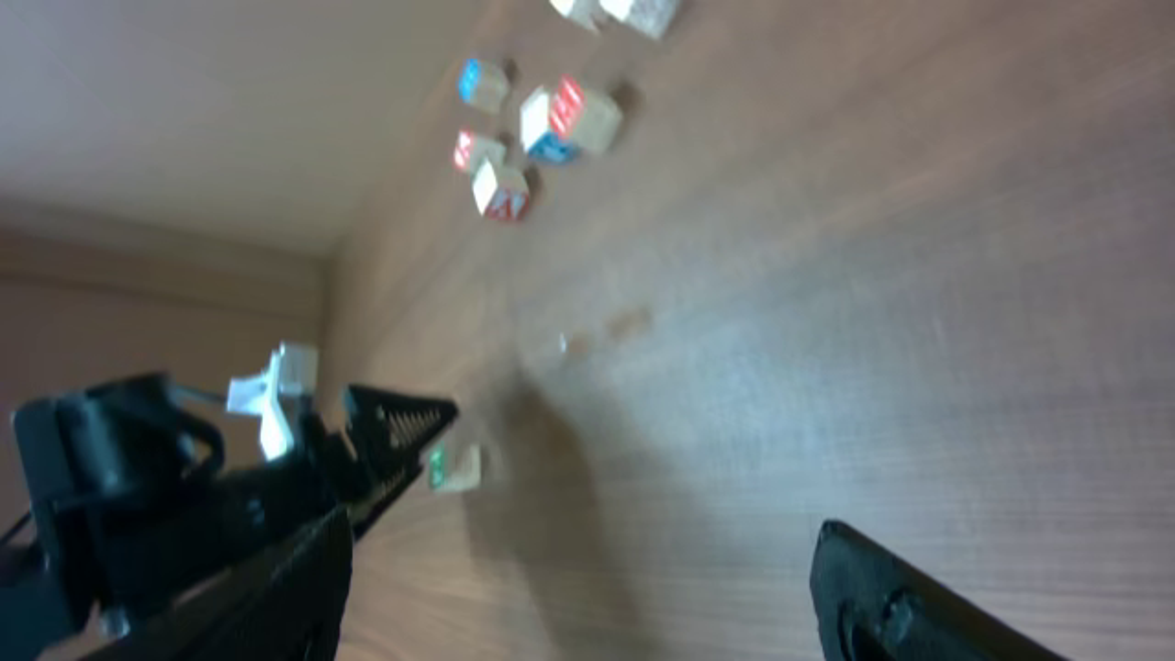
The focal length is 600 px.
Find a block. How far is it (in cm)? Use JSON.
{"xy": [544, 145], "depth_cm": 39.5}
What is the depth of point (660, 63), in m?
0.330
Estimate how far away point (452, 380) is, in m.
0.526
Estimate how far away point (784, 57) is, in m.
0.257
